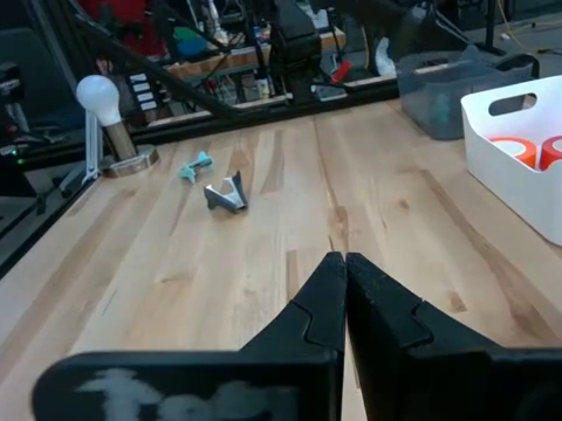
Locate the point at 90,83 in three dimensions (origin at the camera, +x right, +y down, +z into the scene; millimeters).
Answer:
(-284, -191, 597)

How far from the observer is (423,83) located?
1.606ft

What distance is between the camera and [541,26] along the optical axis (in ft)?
11.89

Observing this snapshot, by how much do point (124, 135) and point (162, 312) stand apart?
1.338 feet

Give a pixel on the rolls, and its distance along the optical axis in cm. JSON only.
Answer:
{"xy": [560, 150], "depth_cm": 35.6}

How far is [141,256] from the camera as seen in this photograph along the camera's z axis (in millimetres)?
418

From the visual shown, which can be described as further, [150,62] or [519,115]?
[150,62]

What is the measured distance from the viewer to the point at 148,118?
32.90 inches

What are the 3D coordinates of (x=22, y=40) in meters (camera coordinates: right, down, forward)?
(-1.624, -1.079, 2.557)

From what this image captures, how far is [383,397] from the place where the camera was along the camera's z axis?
0.07 m

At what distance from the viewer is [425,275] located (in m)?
0.30

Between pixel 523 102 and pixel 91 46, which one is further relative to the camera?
pixel 91 46

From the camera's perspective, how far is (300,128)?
660 millimetres

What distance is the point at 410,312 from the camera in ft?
0.22

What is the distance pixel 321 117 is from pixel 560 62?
330.0cm

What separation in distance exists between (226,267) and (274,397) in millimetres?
339

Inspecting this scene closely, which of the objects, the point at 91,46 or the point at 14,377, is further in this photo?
the point at 91,46

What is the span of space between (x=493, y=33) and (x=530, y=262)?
4695mm
